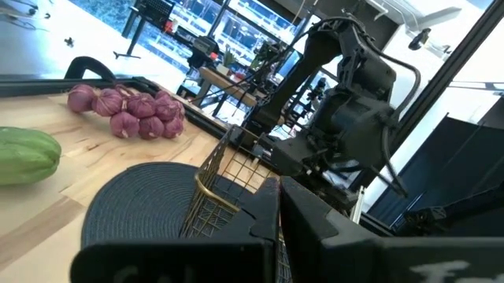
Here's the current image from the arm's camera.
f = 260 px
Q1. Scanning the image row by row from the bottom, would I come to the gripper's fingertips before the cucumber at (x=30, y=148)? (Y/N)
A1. Y

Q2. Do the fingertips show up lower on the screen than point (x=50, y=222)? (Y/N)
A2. N

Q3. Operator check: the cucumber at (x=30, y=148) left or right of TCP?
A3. left

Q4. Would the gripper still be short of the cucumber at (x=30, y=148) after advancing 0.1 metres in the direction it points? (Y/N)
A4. Y

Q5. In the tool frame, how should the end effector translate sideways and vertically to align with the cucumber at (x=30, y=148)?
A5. left 0.239 metres, then down 0.037 metres

